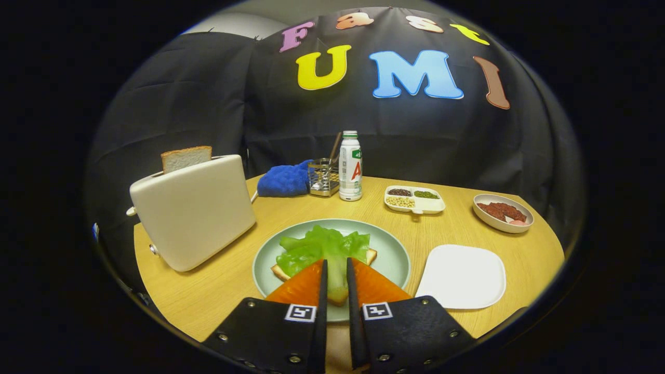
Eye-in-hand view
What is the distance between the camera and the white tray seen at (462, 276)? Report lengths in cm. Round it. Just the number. 14
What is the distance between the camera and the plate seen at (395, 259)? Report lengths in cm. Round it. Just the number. 20
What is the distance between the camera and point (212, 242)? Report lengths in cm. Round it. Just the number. 20
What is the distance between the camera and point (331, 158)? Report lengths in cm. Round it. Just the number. 52
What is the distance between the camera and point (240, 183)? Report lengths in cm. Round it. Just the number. 26
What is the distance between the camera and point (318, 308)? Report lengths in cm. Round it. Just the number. 7
